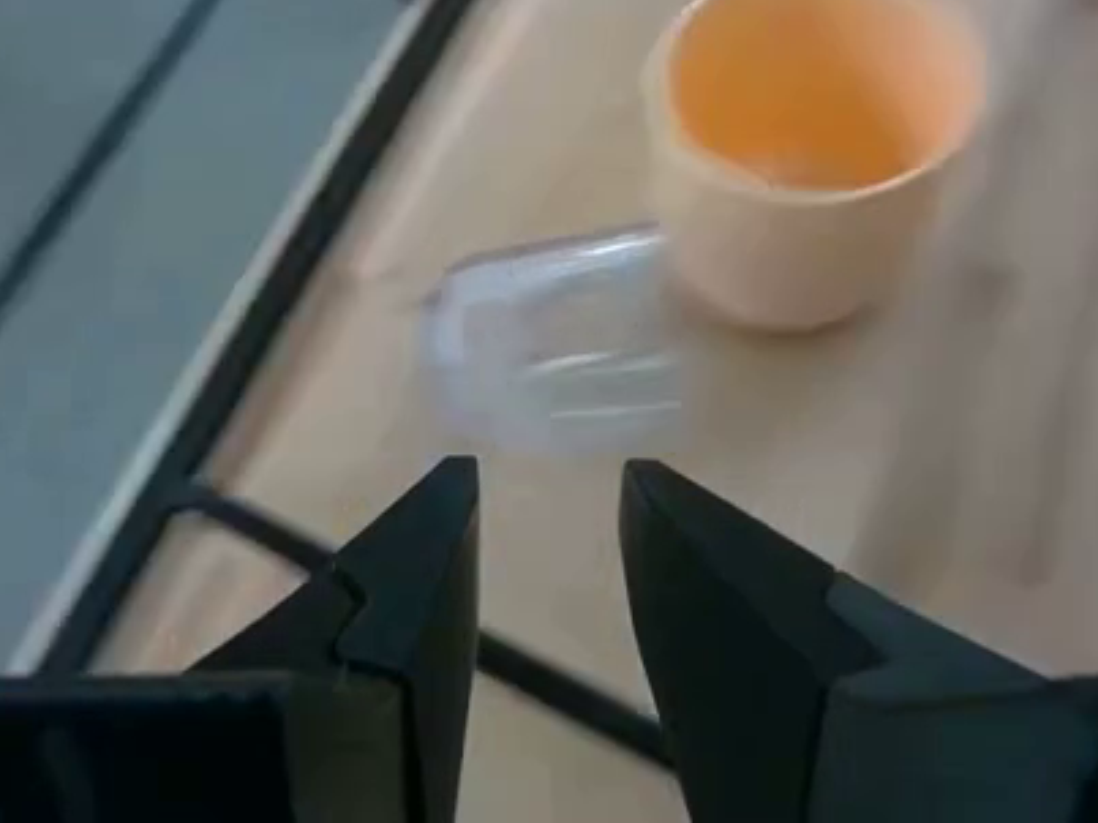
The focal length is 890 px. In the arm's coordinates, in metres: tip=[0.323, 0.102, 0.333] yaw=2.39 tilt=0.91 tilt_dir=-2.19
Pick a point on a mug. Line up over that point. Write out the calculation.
Mug: at (821, 102)
Spot straight below the gripper: (605, 700)
Gap right in the picture ≈ 0.084 m
Gap up in the picture ≈ 0.173 m
Picture right, in the arm's axes = (cos(yaw), sin(yaw)) = (cos(2.39), sin(2.39)) = (-0.731, 0.683)
Picture up, in the arm's axes = (-sin(yaw), cos(yaw)) = (-0.683, -0.731)
Move = gap right × picture right + gap up × picture up = 0.084 × (-0.731, 0.683) + 0.173 × (-0.683, -0.731) = (-0.180, -0.069) m
New position = tip + move = (0.323, 0.102) + (-0.180, -0.069) = (0.143, 0.033) m
Length of the move = √((-0.180)² + (-0.069)²) = 0.193 m
Lined up already (within 0.02 m)? 0.193 ≥ 0.02, so no
